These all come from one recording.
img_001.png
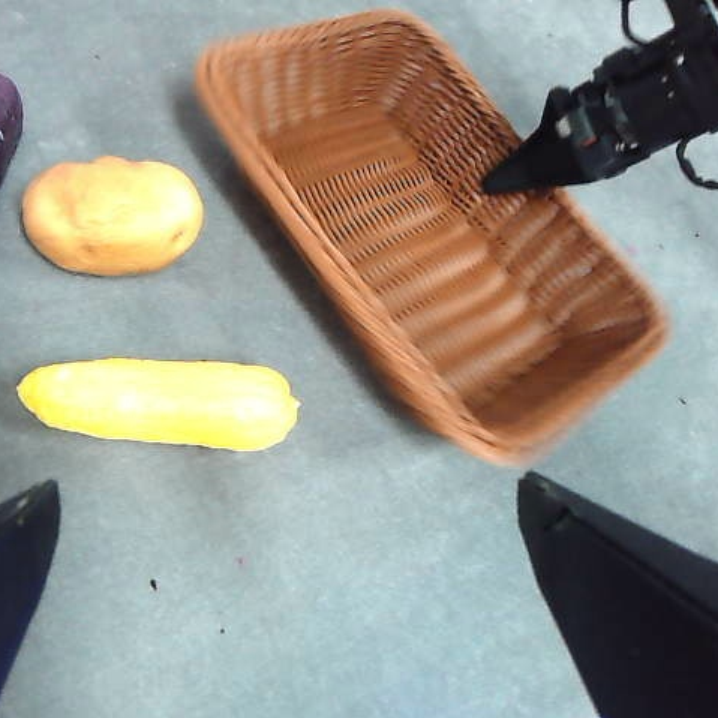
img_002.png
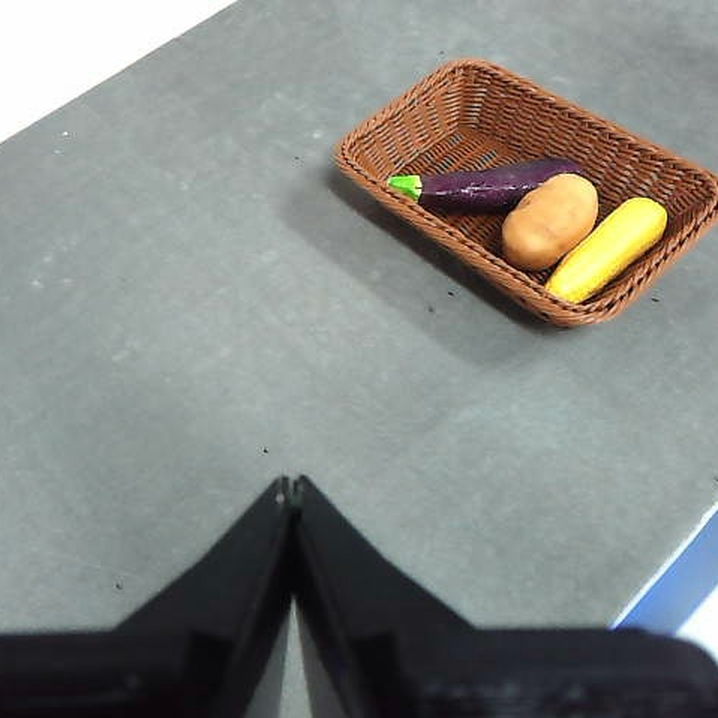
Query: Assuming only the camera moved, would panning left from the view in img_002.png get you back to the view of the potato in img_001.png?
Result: No.
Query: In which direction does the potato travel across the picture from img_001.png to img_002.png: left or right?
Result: Right.
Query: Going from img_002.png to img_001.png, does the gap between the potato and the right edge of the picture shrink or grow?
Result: Grow.
